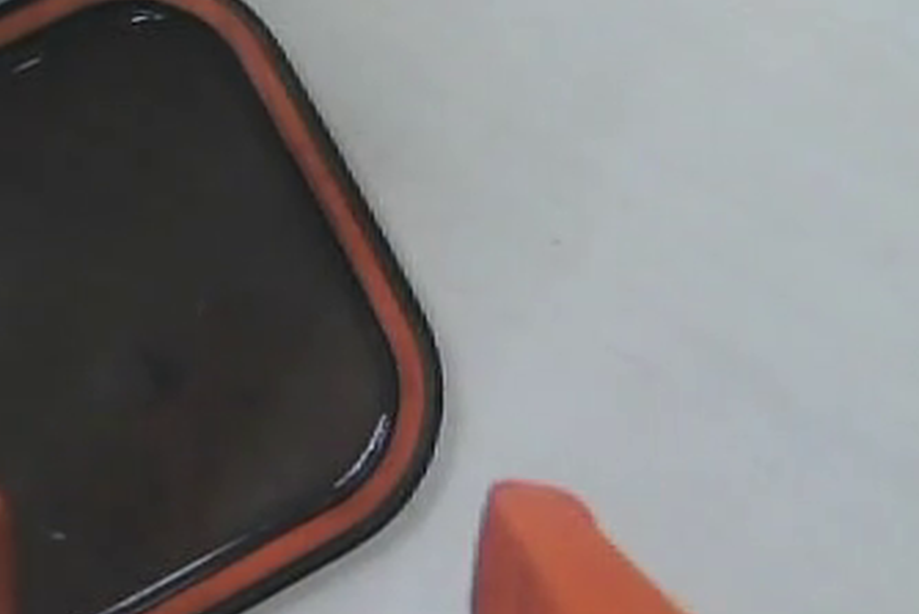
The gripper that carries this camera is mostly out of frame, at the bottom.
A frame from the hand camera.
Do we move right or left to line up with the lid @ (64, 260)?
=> left
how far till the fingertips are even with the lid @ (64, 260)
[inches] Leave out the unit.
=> 8.1
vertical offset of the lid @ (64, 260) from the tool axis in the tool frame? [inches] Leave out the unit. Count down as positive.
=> 2.0
